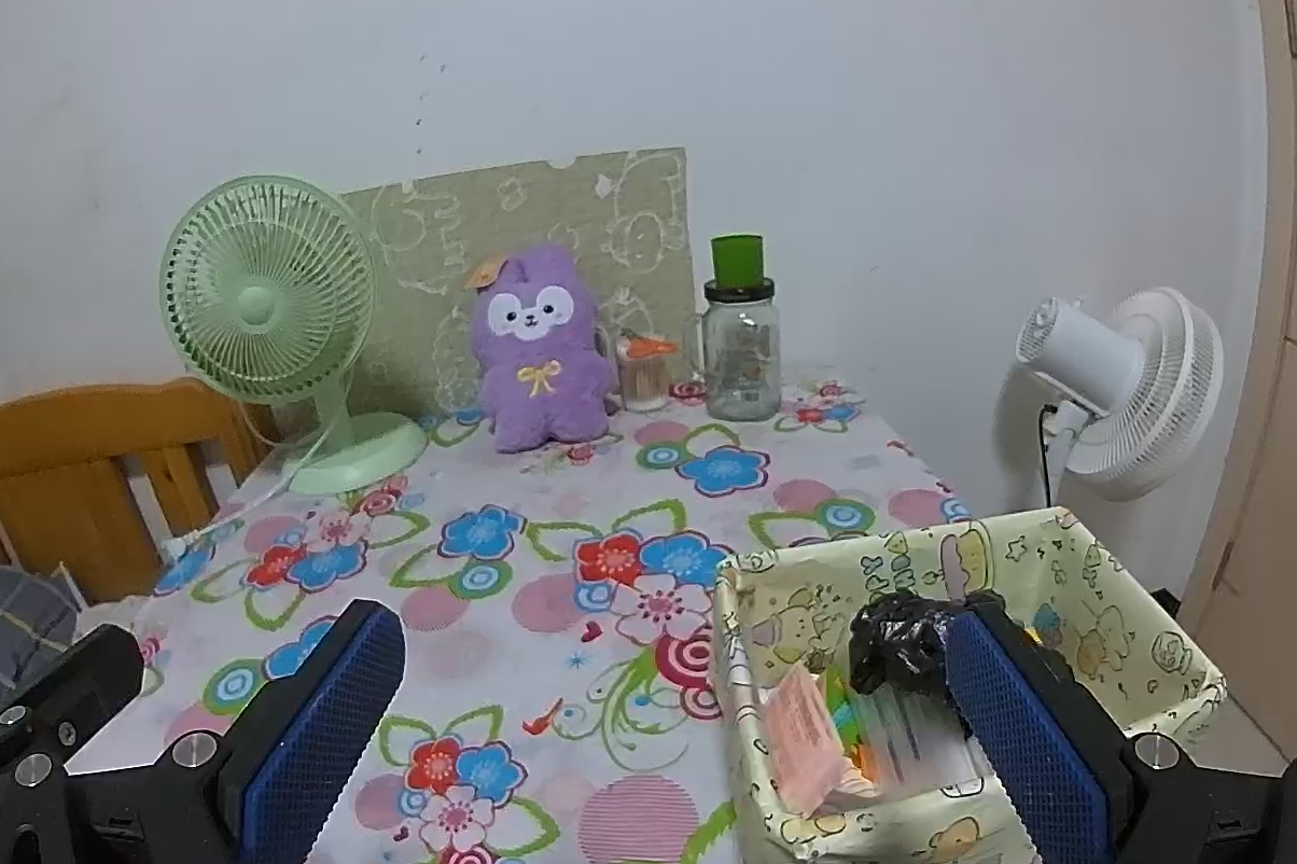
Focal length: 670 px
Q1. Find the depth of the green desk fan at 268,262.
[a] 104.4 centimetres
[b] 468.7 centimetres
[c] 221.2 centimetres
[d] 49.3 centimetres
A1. [d]

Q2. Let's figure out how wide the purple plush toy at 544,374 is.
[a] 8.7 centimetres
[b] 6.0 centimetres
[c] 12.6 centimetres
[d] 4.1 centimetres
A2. [c]

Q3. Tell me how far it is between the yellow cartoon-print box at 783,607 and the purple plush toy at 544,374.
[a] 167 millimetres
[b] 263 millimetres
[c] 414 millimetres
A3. [c]

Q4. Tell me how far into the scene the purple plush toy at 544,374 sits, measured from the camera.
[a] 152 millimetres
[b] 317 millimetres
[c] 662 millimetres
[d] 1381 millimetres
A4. [c]

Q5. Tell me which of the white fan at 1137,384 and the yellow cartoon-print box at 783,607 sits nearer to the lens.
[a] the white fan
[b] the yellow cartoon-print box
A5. [b]

